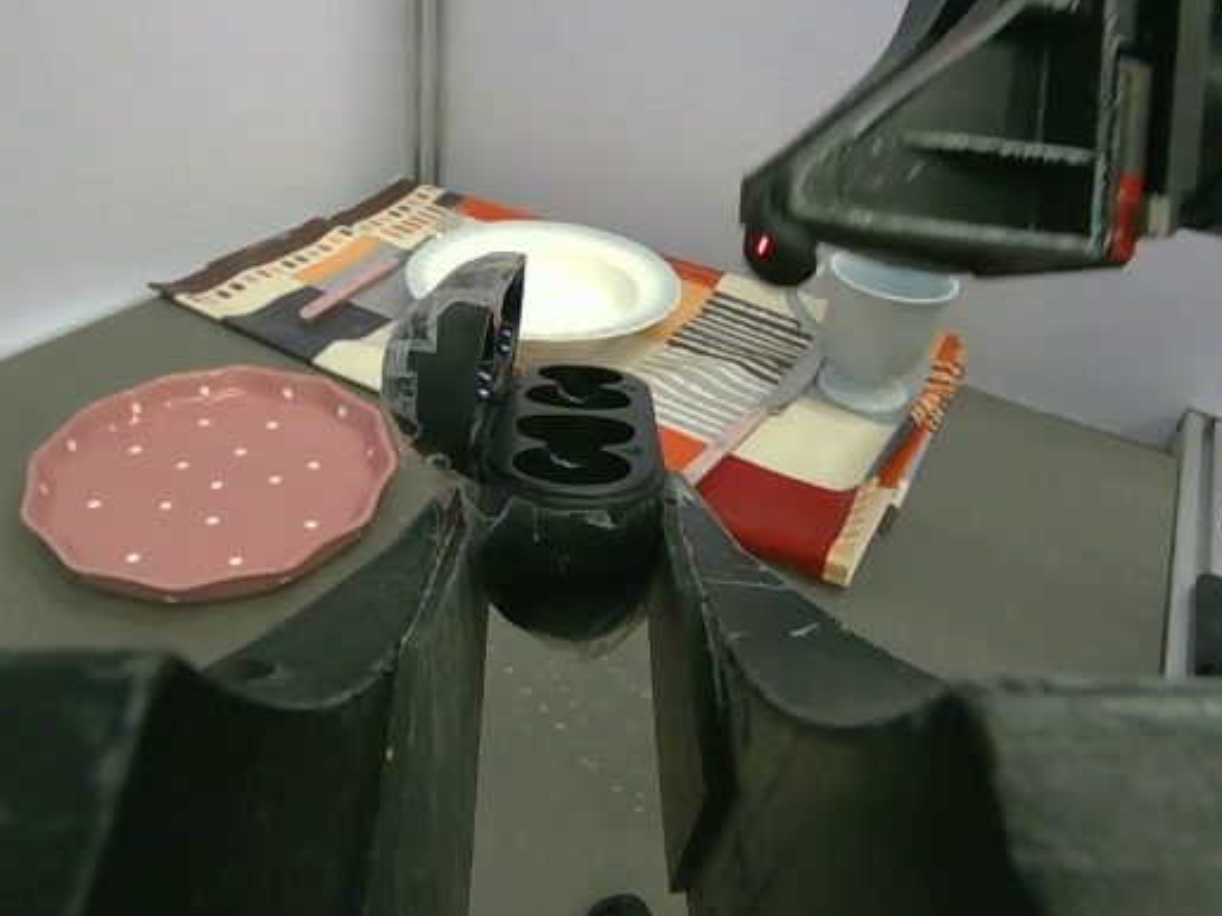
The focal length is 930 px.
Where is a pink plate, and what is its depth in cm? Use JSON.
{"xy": [200, 482], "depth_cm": 52.3}
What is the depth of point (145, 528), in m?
0.489
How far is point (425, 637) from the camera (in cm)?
8.3
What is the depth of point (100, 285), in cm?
70.8
